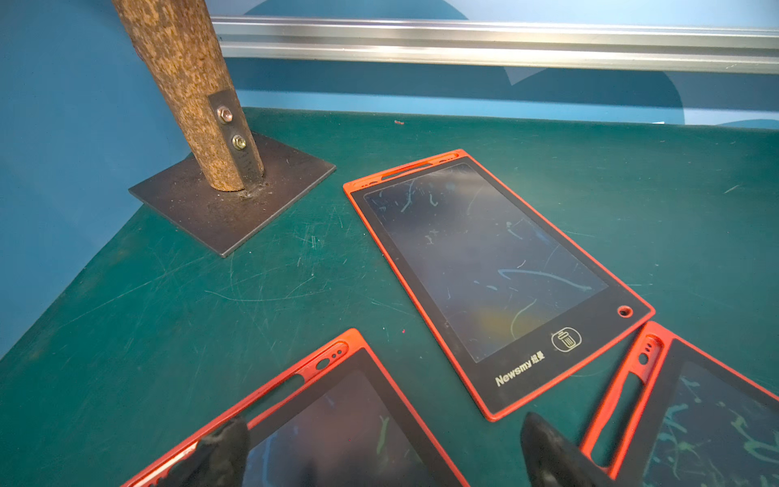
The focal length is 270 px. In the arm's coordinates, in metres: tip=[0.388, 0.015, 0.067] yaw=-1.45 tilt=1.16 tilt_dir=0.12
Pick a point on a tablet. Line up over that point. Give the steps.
Tablet: at (337, 421)
Where the gripper would land: (385, 445)
Error right in the picture ≈ -0.026 m
Error up in the picture ≈ 0.010 m
Picture right, in the arm's axes = (cos(yaw), sin(yaw)) = (cos(-1.45), sin(-1.45)) = (0.121, -0.993)
Picture up, in the arm's axes = (-sin(yaw), cos(yaw)) = (0.993, 0.121)
Move = error right × picture right + error up × picture up = -0.026 × (0.121, -0.993) + 0.010 × (0.993, 0.121) = (0.007, 0.027) m
New position = tip + move = (0.388, 0.015) + (0.007, 0.027) = (0.395, 0.042) m
Length of the move = √(0.007² + 0.027²) = 0.028 m
Lined up before the move (within 0.02 m)? 0.028 ≥ 0.02, so no
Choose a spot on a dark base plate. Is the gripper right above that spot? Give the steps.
Dark base plate: at (228, 201)
Where the gripper would land: (385, 445)
Error right in the picture ≈ -0.143 m
Error up in the picture ≈ 0.177 m
Picture right, in the arm's axes = (cos(yaw), sin(yaw)) = (cos(-1.45), sin(-1.45)) = (0.121, -0.993)
Picture up, in the arm's axes = (-sin(yaw), cos(yaw)) = (0.993, 0.121)
Move = error right × picture right + error up × picture up = -0.143 × (0.121, -0.993) + 0.177 × (0.993, 0.121) = (0.158, 0.163) m
New position = tip + move = (0.388, 0.015) + (0.158, 0.163) = (0.546, 0.178) m
Length of the move = √(0.158² + 0.163²) = 0.227 m
Lined up (within 0.02 m)? 0.227 ≥ 0.02, so no
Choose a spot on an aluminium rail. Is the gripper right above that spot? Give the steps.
Aluminium rail: at (505, 42)
Where the gripper would land: (385, 445)
Error right in the picture ≈ 0.124 m
Error up in the picture ≈ 0.312 m
Picture right, in the arm's axes = (cos(yaw), sin(yaw)) = (cos(-1.45), sin(-1.45)) = (0.121, -0.993)
Picture up, in the arm's axes = (-sin(yaw), cos(yaw)) = (0.993, 0.121)
Move = error right × picture right + error up × picture up = 0.124 × (0.121, -0.993) + 0.312 × (0.993, 0.121) = (0.325, -0.085) m
New position = tip + move = (0.388, 0.015) + (0.325, -0.085) = (0.713, -0.070) m
Length of the move = √(0.325² + (-0.085)²) = 0.336 m
Lined up (within 0.02 m)? 0.336 ≥ 0.02, so no
